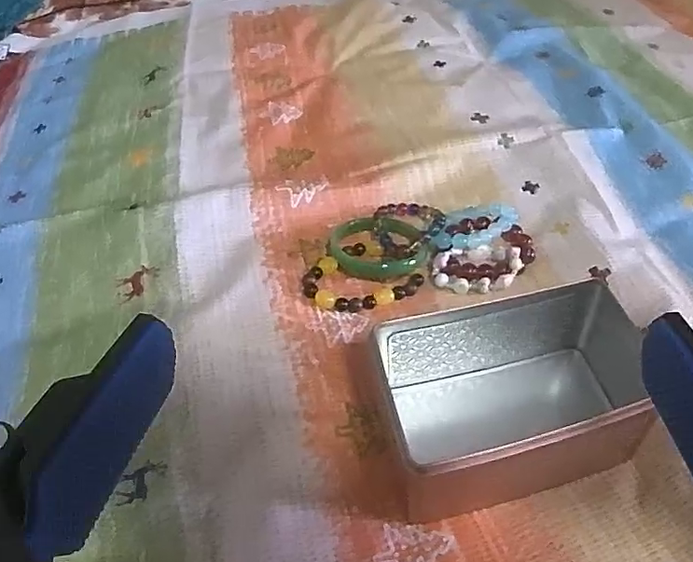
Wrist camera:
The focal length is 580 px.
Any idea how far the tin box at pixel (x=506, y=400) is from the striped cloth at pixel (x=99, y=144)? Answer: Just about 17.4 in.
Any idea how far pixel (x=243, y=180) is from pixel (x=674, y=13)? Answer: Just about 29.0 in.
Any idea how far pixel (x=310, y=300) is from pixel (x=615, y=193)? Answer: Just about 11.0 in.
